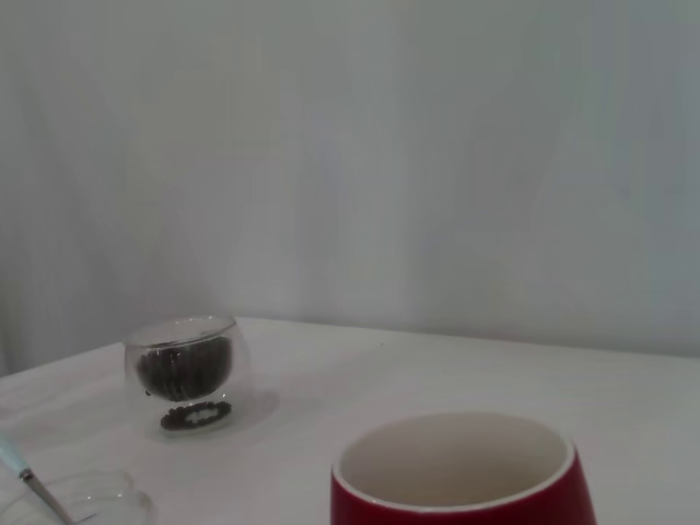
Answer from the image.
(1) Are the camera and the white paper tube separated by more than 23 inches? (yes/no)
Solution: The camera can't see the white paper tube from here.
